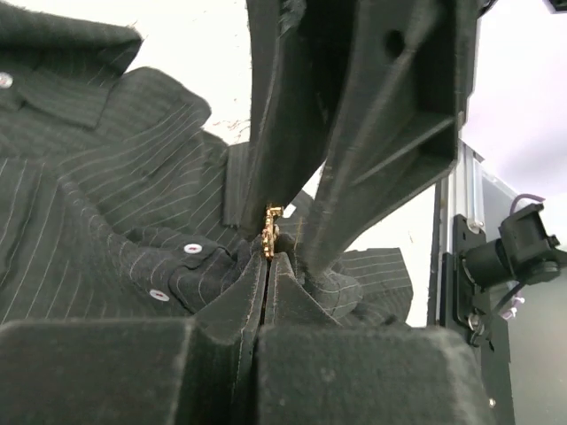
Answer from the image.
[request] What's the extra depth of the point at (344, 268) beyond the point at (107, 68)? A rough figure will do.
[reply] 8 centimetres.
